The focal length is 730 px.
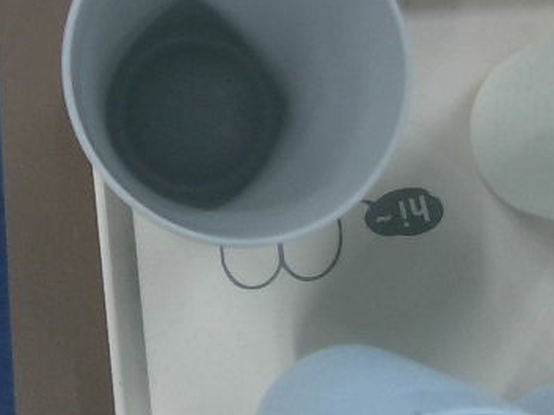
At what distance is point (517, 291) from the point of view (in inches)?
10.44

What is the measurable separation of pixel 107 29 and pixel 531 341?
0.181 metres

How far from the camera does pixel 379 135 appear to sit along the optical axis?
0.171m

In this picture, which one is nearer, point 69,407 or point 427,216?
point 69,407

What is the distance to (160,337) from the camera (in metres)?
0.234

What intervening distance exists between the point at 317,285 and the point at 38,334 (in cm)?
9.2

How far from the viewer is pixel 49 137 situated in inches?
8.94

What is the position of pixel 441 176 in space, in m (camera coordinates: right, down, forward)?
(0.057, -0.011, 0.258)

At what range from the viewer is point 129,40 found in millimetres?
213

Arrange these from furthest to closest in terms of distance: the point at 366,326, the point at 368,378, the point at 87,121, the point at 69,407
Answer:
the point at 366,326 → the point at 69,407 → the point at 368,378 → the point at 87,121

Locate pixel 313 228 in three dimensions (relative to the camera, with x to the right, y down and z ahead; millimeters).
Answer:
(8, 5, 160)

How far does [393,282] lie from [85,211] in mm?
106

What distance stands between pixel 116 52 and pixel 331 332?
0.379 feet

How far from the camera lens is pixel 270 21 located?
0.211 meters

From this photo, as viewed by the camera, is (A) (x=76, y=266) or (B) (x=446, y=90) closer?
(A) (x=76, y=266)

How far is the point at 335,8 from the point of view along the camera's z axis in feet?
0.597

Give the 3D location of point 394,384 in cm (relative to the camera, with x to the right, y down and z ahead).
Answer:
(3.0, 4.5, 19.4)

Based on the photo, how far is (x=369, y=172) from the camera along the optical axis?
0.166 metres

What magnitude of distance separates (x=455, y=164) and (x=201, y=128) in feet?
0.295

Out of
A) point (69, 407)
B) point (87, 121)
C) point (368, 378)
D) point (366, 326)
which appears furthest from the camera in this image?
point (366, 326)

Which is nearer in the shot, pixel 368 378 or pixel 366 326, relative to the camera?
pixel 368 378

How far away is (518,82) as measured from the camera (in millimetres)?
226

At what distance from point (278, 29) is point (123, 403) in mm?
121
